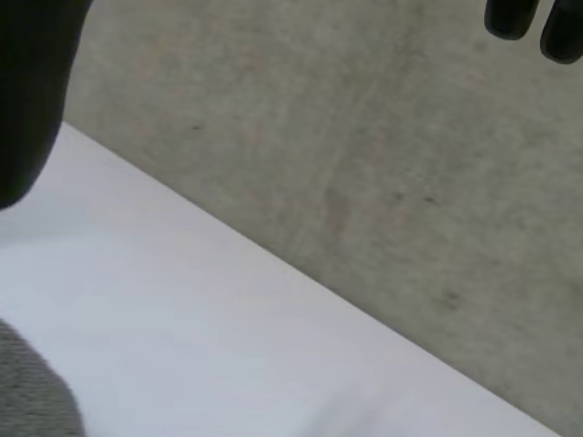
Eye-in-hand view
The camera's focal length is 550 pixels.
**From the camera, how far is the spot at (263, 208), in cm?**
75.9 cm

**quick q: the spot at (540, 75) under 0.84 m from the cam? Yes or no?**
yes

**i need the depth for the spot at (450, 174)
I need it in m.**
0.631 m

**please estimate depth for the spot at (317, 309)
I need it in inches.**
26.2 in

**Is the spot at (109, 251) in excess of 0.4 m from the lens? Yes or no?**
yes

